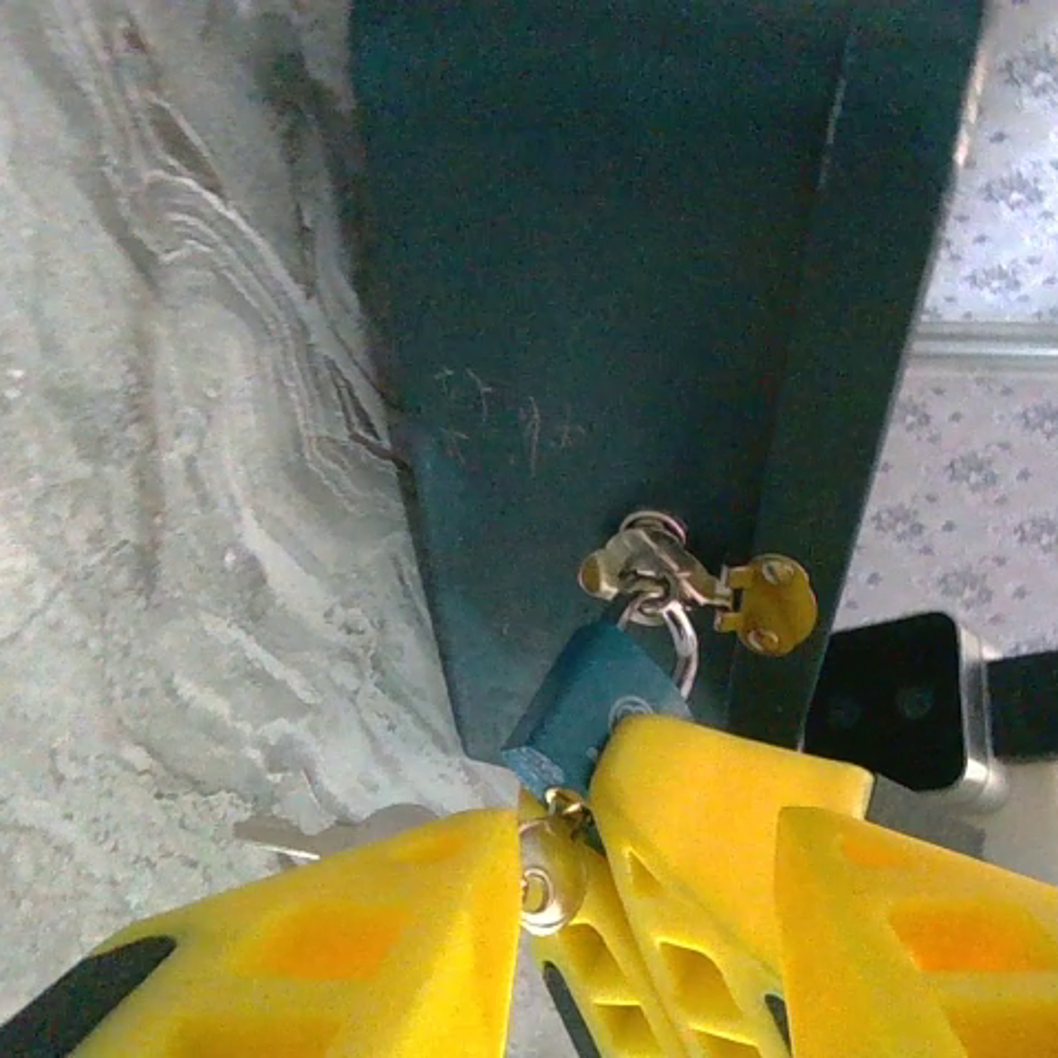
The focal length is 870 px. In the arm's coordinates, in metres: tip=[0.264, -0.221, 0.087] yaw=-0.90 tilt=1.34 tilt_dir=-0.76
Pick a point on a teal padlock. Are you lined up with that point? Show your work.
Teal padlock: at (585, 702)
Where the gripper would land if lowered vertically: (97, 760)
Error right in the picture ≈ 0.026 m
Error up in the picture ≈ 0.002 m
Picture right, in the arm's axes = (cos(yaw), sin(yaw)) = (cos(-0.90), sin(-0.90)) = (0.622, -0.783)
Picture up, in the arm's axes = (-sin(yaw), cos(yaw)) = (0.783, 0.622)
Move = error right · picture right + error up · picture up = 0.026 · (0.622, -0.783) + 0.002 · (0.783, 0.622) = (0.018, -0.019) m
Goal = tip + move = (0.264, -0.221) + (0.018, -0.019) = (0.282, -0.240) m
Distance to move = √(0.018² + (-0.019)²) = 0.026 m
Lined up (within 0.02 m)? 0.026 ≥ 0.02, so no
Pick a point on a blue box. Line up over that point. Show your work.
Blue box: at (583, 265)
Where the gripper would land if lowered vertically: (97, 760)
Error right in the picture ≈ 0.041 m
Error up in the picture ≈ 0.060 m
Picture right, in the arm's axes = (cos(yaw), sin(yaw)) = (cos(-0.90), sin(-0.90)) = (0.622, -0.783)
Picture up, in the arm's axes = (-sin(yaw), cos(yaw)) = (0.783, 0.622)
Move = error right · picture right + error up · picture up = 0.041 · (0.622, -0.783) + 0.060 · (0.783, 0.622) = (0.072, 0.005) m
Goal = tip + move = (0.264, -0.221) + (0.072, 0.005) = (0.336, -0.216) m
Distance to move = √(0.072² + 0.005²) = 0.072 m
Lined up before moving (within 0.02 m)? 0.072 ≥ 0.02, so no
